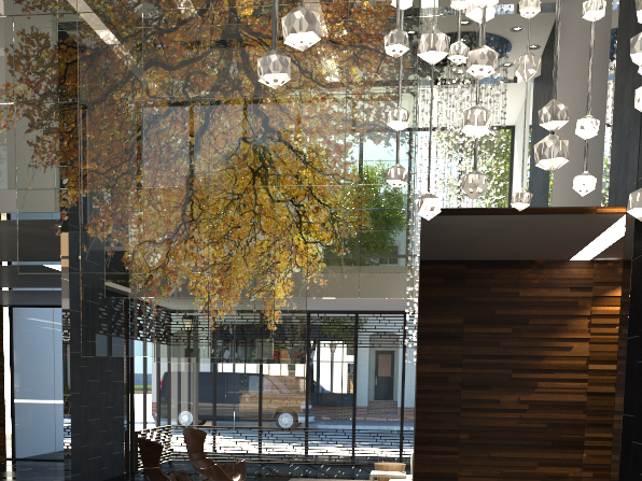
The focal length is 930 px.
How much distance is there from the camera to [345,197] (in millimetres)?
6403

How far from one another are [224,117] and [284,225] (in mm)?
808

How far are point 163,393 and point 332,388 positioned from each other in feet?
4.41

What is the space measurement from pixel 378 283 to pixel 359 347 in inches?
19.4

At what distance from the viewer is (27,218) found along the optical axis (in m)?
6.61

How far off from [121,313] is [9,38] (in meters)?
1.98

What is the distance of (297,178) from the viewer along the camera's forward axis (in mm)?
6455

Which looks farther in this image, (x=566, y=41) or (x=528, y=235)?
(x=528, y=235)

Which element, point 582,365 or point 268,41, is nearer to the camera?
point 268,41

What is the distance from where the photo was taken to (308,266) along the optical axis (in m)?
6.36

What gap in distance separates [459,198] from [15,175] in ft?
10.4

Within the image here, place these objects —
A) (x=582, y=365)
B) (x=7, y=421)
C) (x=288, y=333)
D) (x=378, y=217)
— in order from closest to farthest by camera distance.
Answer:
(x=378, y=217) < (x=288, y=333) < (x=582, y=365) < (x=7, y=421)

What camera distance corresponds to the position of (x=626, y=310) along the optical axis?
7107 mm

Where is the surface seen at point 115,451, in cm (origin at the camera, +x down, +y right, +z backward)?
(164, -164, -724)

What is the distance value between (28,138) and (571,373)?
19.5 ft

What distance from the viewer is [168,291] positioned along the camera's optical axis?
644cm

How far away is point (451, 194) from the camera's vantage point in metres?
7.27

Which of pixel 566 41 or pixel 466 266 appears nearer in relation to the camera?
pixel 566 41

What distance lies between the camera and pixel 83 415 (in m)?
7.31

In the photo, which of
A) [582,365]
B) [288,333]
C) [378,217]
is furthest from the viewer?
[582,365]

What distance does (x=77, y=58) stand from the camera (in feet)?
22.1

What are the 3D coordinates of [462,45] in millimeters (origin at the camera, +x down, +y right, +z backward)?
(-304, 230, -1677)

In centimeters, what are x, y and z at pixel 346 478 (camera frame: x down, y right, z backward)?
(180, 21, -703)
